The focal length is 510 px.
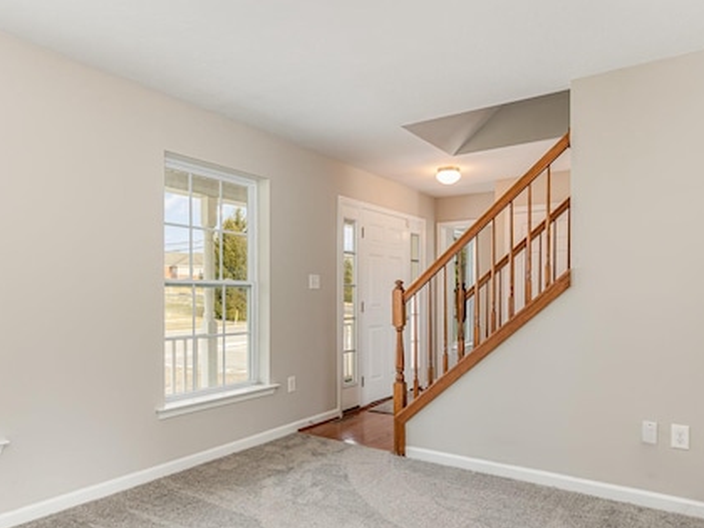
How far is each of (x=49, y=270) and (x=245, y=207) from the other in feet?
5.09

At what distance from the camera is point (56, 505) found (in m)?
2.62

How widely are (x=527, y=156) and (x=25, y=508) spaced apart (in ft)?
14.1

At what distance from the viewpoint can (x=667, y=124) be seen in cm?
264

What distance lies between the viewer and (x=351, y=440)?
384 cm

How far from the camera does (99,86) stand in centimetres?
299

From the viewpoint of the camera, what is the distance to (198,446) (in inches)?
133

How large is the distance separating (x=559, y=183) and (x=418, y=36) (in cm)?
325

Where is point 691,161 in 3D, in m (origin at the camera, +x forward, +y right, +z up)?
(2.56, 1.75, 0.52)

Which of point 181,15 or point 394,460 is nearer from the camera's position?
point 181,15

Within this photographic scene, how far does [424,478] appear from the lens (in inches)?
119

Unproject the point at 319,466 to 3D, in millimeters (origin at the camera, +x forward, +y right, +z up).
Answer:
(3251, -209, -1336)

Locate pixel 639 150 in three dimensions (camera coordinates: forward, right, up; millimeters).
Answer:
(2713, 1563, 612)

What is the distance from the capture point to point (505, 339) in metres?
3.08

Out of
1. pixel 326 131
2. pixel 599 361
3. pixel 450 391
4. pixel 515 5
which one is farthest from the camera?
pixel 326 131

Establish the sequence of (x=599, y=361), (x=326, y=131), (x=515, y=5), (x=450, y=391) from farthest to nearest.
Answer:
(x=326, y=131)
(x=450, y=391)
(x=599, y=361)
(x=515, y=5)

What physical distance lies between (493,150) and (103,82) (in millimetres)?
2903

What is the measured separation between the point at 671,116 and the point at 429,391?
2.14m

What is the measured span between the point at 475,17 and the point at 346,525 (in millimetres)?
2472

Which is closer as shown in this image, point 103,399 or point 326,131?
point 103,399

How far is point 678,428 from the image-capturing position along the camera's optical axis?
98.5 inches

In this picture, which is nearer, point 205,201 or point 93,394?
point 93,394

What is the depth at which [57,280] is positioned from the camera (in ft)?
8.99
